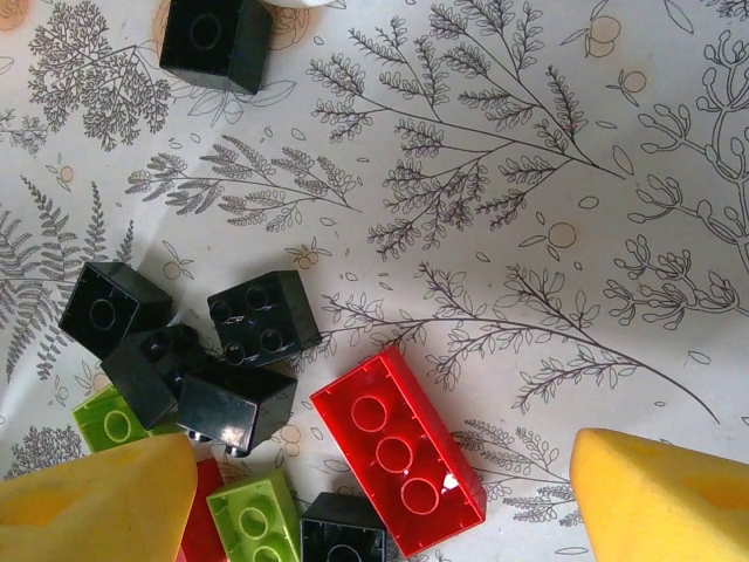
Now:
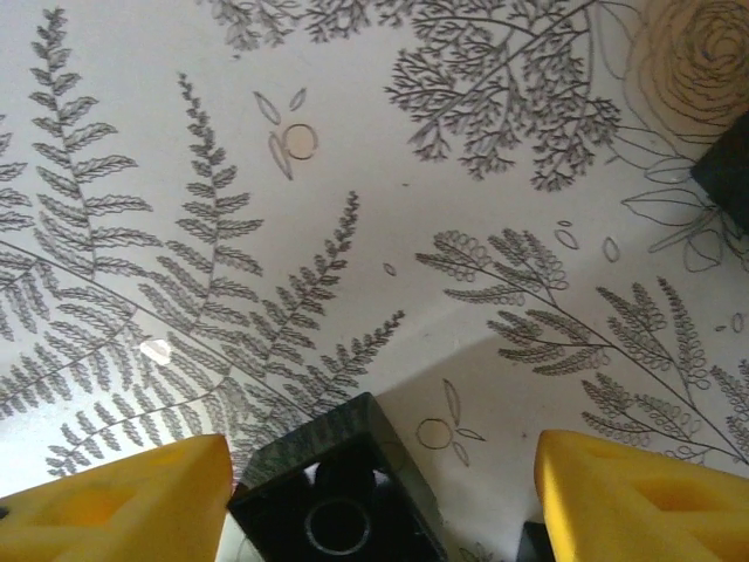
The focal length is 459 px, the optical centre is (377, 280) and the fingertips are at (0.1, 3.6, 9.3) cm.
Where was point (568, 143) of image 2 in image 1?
[155, 107]
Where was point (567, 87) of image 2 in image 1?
[143, 86]
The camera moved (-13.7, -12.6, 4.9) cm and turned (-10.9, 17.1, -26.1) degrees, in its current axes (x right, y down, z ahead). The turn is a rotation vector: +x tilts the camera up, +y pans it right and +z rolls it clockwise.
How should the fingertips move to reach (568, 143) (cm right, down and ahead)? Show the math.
Match in image 1: (155, 107)
Lens distortion: small
Without the rotation = (155, 107) rotated by (10.9, -17.1, 26.1) degrees = (78, -200)
Shift in x = 78 - 568 = -490 px
Pixels from centre = 78 - 377 = -299 px
Depth = (focal length · move right - pixels from centre · move ahead) / shift = (459 · (-13.7) - (-299) · 4.9) / (-490) = (-6288.3 - (-1465.1)) / (-490) = -4823.2 / (-490) = 9.8 cm
Right of the camera = (x - centre x) · depth / focal length = (568 - 377) · 9.8 / 459 = 4.1 cm
Down from the camera = (y - centre y) · depth / focal length = (143 - 280) · 9.8 / 459 = -2.9 cm
Offset = (right, down, depth) - fingertips = (4.1, -2.9, 9.8) - (0.1, 3.6, 9.3) = (4.0, -6.5, 0.5) cm
Between the fingers? no
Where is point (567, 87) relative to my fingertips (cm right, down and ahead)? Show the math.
Match in image 1: (143, 86)
Lens distortion: small
Without the rotation = (143, 86) rotated by (10.9, -17.1, 26.1) degrees = (72, -241)
Shift in x = 72 - 567 = -495 px
Pixels from centre = 72 - 377 = -305 px
Depth = (focal length · move right - pixels from centre · move ahead) / shift = (459 · (-13.7) - (-305) · 4.9) / (-495) = (-6288.3 - (-1494.5)) / (-495) = -4793.8 / (-495) = 9.7 cm
Right of the camera = (x - centre x) · depth / focal length = (567 - 377) · 9.7 / 459 = 4.0 cm
Down from the camera = (y - centre y) · depth / focal length = (87 - 280) · 9.7 / 459 = -4.1 cm
Offset = (right, down, depth) - fingertips = (4.0, -4.1, 9.7) - (0.1, 3.6, 9.3) = (3.9, -7.7, 0.4) cm
Between the fingers? no
